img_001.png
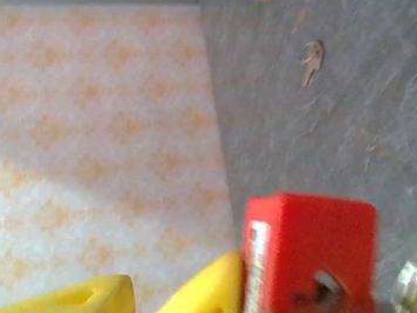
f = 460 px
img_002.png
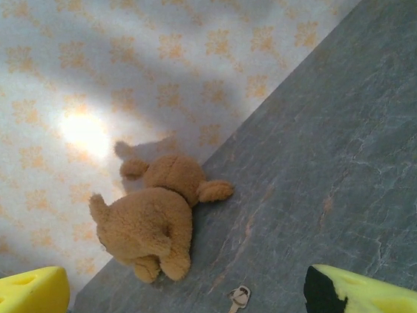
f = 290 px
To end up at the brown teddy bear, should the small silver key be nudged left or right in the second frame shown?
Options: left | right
left
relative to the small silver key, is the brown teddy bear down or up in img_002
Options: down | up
up
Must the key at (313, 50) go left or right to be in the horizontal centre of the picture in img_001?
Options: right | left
left
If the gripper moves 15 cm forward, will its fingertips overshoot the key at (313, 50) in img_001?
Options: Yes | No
No
